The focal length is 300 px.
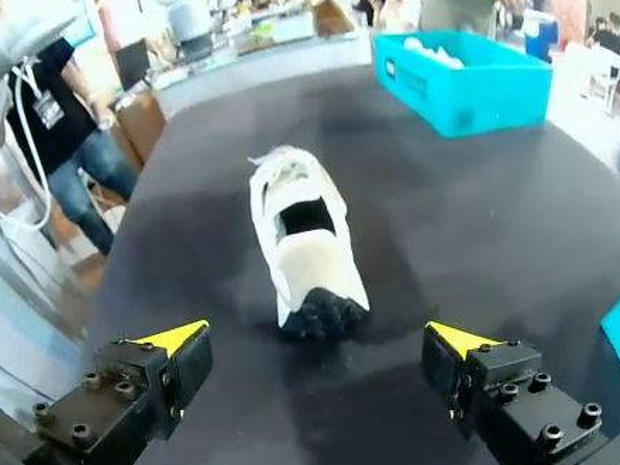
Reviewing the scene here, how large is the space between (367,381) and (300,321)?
0.277ft

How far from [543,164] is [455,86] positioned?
0.703 ft

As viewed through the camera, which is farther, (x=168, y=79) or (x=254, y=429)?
(x=168, y=79)

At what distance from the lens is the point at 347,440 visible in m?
0.21

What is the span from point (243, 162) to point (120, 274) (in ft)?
1.00

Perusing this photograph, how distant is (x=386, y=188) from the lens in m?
0.43

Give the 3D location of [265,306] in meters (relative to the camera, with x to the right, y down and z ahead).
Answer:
(-0.050, 0.084, 0.326)

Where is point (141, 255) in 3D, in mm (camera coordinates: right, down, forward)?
(-271, 40, 422)

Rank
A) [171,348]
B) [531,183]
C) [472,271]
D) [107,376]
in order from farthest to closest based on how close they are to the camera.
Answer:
[531,183] > [472,271] > [171,348] > [107,376]

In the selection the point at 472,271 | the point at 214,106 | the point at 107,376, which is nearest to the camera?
the point at 107,376

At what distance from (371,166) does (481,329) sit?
1.009 feet

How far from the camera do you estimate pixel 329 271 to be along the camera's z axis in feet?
0.79

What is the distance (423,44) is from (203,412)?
3.073ft

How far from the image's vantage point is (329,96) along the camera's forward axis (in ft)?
2.35

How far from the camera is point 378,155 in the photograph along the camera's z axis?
491mm

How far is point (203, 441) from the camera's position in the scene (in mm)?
223

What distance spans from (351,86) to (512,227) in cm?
59.5

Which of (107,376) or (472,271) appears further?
(472,271)

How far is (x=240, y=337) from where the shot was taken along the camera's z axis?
303mm

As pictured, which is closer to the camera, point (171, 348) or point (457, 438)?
point (171, 348)

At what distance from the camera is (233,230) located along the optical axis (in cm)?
42.4

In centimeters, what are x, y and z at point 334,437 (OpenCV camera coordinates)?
(2.0, 18.1, 21.6)

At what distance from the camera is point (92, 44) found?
7.121ft
